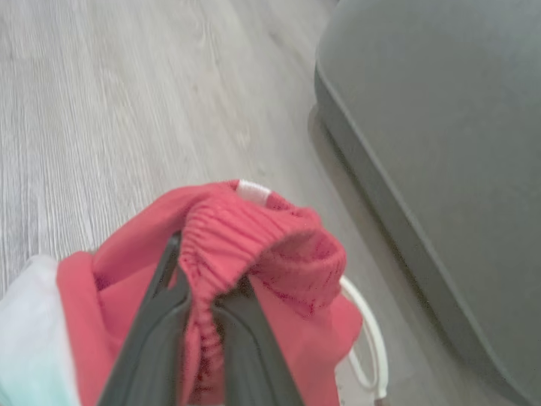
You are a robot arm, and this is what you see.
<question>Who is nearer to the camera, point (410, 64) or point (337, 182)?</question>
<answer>From the camera's viewpoint, the closer of point (410, 64) and point (337, 182) is point (410, 64).</answer>
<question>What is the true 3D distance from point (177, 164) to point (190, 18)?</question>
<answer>The real-world distance between point (177, 164) and point (190, 18) is approximately 0.361 metres.</answer>
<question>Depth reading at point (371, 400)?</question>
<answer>In this image, the depth of point (371, 400) is roughly 0.321 metres.</answer>
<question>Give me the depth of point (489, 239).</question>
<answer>In camera coordinates, point (489, 239) has a depth of 0.393 metres.</answer>
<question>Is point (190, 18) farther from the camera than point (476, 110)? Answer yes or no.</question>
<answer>Yes.</answer>
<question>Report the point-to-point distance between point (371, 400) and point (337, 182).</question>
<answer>distance from point (371, 400) to point (337, 182) is roughly 0.362 metres</answer>
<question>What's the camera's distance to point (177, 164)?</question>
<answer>Looking through the camera, point (177, 164) is about 0.539 metres away.</answer>
